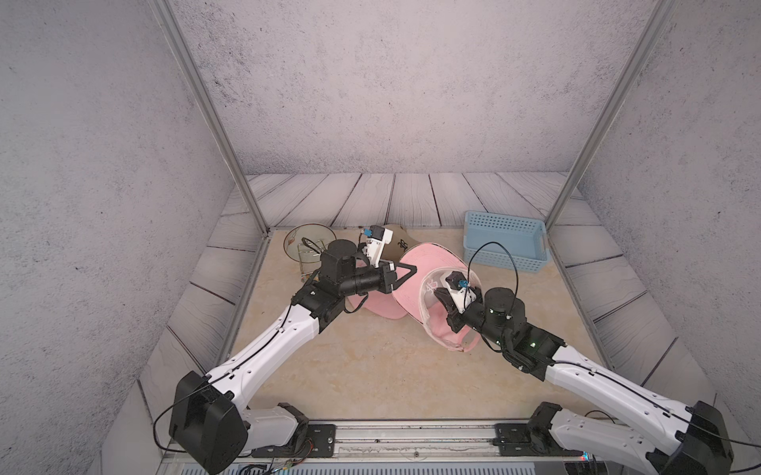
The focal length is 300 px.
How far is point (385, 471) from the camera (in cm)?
70.8
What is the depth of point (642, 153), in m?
0.800
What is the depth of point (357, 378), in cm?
85.3
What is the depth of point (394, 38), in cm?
77.3
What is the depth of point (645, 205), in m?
0.791
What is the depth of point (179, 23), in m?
0.744
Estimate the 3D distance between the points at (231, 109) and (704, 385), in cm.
138.6
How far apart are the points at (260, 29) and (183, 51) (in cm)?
20.9
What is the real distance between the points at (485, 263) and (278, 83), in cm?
88.0
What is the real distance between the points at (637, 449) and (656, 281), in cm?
46.4
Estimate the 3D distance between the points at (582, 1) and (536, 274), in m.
0.776
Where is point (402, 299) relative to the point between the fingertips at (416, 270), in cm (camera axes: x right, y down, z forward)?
-3.3, 6.6, -1.0
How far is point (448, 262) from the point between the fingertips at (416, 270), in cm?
7.8
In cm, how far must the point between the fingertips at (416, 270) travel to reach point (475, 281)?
15.2
